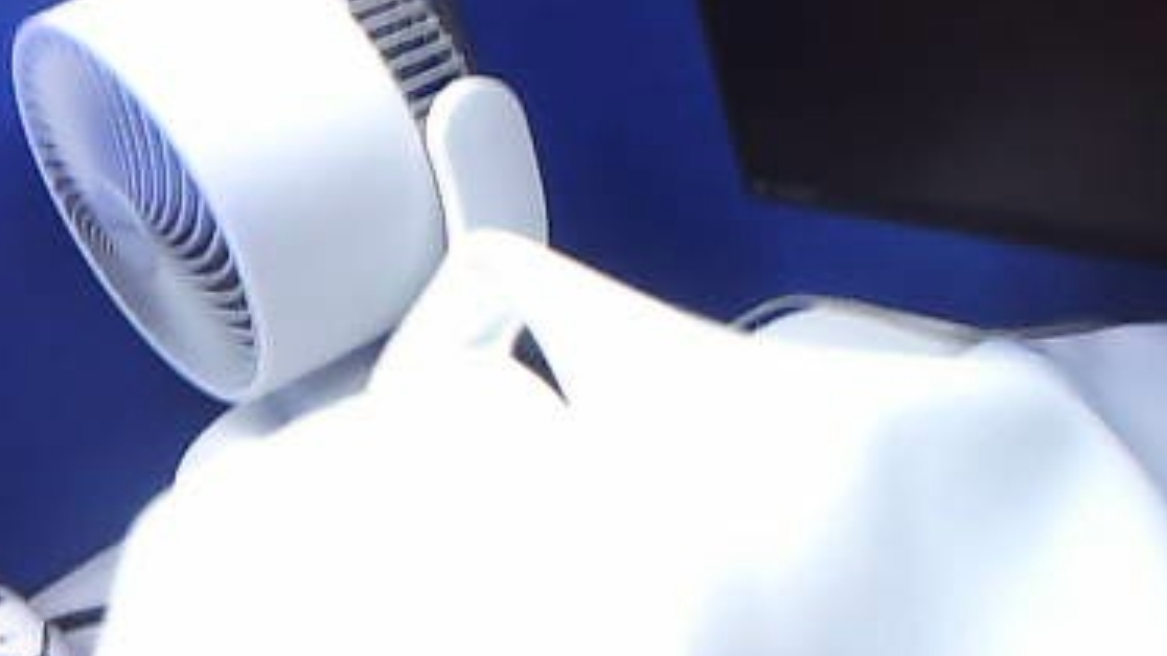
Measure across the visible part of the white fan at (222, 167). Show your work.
True size ≈ 23.0 cm
Edges: (80, 243), (454, 45)
Size in pixels = √((454 − 80)² + (243 − 45)²) = 423 px
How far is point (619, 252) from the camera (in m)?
1.04
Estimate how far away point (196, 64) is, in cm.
63.7
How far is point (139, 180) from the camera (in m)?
0.71
